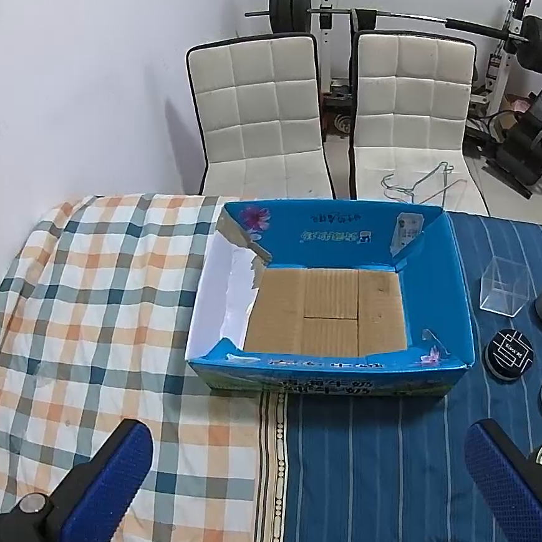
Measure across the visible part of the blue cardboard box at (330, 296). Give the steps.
Physical size ≈ 34.8 cm
Edge pixels: (197, 293), (467, 300)
Size in the image = sqrt((467 - 197)^2 + (300 - 293)^2) = 270 px
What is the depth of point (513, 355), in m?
0.505
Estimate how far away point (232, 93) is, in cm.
104.5
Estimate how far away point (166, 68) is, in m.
1.061
